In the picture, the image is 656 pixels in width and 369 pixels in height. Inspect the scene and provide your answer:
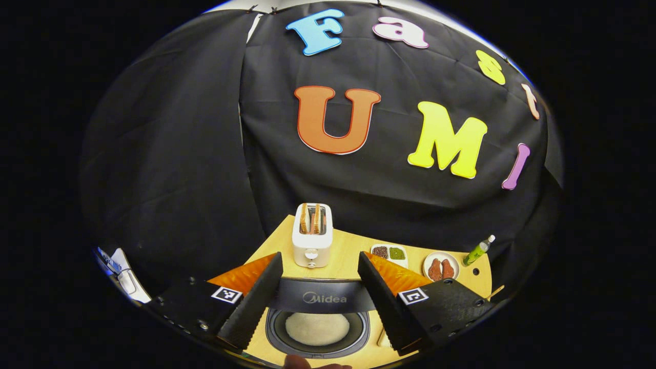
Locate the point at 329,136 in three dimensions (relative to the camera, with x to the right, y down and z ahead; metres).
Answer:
(0.010, -0.211, 0.572)

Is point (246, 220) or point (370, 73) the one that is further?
point (246, 220)

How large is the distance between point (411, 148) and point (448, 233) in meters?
0.536

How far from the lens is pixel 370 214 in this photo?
0.672m

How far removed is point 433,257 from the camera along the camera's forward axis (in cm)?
48.1

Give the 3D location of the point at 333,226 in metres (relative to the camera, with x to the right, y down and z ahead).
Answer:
(0.035, 0.213, 0.748)

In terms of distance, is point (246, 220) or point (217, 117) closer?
point (217, 117)

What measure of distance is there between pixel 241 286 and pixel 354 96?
0.606 m

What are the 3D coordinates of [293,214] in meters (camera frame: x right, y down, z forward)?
(-0.165, 0.157, 0.794)

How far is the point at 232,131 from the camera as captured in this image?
1.807ft

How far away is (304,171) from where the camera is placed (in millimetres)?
653

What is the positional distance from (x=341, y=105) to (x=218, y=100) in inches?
18.53

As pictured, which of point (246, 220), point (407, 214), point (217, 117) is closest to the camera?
point (217, 117)

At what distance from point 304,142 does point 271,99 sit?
25.1 cm

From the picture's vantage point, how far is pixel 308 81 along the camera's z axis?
0.481 m

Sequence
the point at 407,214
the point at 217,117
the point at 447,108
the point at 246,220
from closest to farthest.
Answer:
the point at 447,108 → the point at 217,117 → the point at 407,214 → the point at 246,220

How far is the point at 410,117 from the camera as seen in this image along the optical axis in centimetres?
46.6

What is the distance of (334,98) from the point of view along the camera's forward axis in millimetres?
498

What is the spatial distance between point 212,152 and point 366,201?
65.3 cm

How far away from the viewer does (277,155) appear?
644 mm

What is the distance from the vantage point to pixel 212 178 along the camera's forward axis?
0.547 m

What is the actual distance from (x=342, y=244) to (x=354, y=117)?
0.519m

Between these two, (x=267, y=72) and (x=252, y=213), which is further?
(x=252, y=213)
